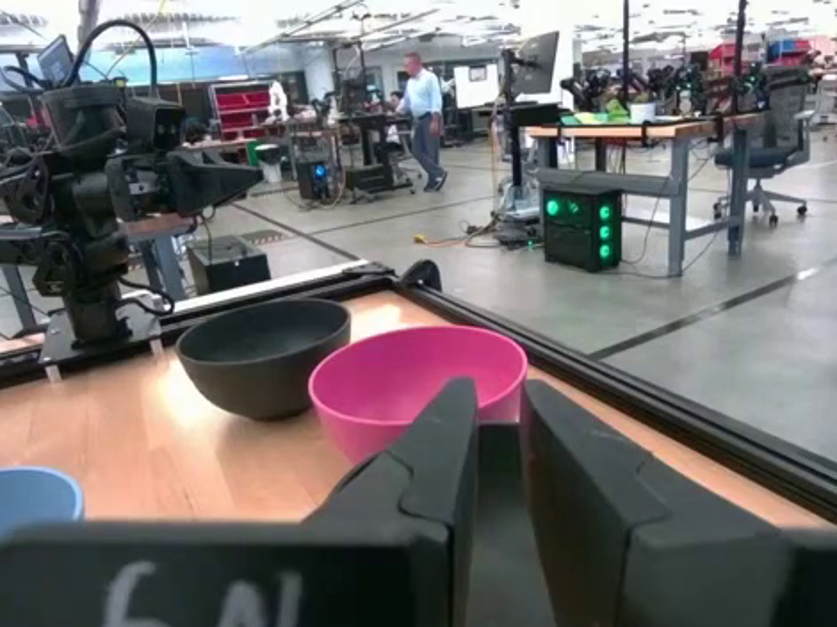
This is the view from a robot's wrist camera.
Question: am i left of the pink bowl at <380, 378>
(Y/N)
Answer: N

Question: How much does the wrist need to advance for the fingertips to be even with the pink bowl at <380, 378>?
Answer: 0.311 m

